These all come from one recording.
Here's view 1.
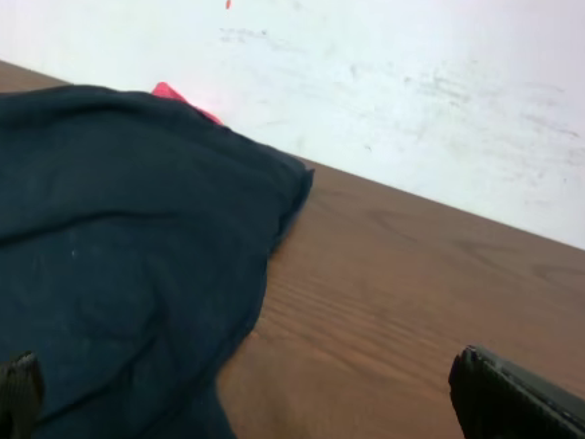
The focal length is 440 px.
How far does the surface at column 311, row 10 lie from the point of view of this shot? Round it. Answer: 52 cm
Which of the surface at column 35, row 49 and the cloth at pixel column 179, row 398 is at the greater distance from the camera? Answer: the surface at column 35, row 49
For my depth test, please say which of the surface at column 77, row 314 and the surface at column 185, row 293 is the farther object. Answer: the surface at column 185, row 293
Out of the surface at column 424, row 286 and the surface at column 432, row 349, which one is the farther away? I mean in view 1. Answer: the surface at column 424, row 286
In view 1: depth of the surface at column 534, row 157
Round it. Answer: 58 cm
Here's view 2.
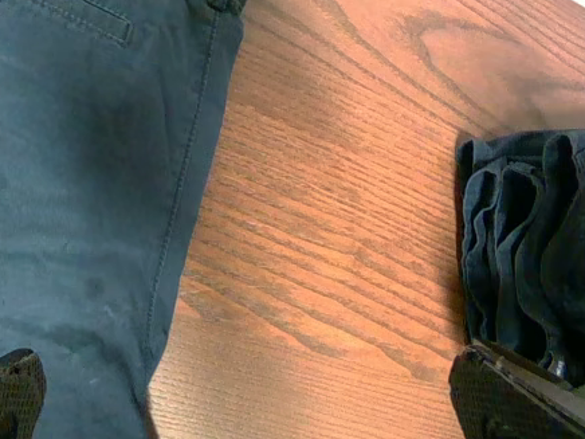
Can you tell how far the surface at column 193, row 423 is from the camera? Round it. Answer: 26 cm
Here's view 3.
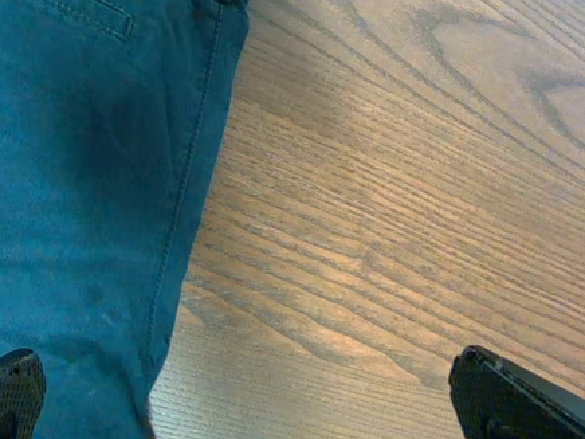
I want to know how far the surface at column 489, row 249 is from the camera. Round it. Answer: 34 cm
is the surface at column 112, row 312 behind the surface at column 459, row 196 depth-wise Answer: no
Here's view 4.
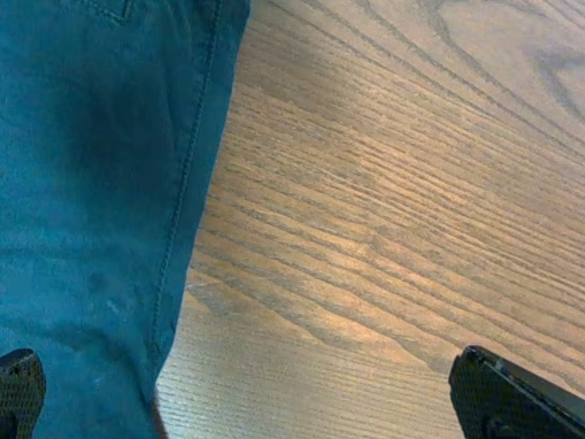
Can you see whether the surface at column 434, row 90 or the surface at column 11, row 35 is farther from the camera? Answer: the surface at column 434, row 90
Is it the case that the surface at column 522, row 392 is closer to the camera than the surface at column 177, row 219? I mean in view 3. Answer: yes
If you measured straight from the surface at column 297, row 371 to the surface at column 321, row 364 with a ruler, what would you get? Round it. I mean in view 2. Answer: 2 cm
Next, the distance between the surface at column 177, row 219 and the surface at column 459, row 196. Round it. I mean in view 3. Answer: 21 cm
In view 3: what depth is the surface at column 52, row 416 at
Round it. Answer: 20 cm
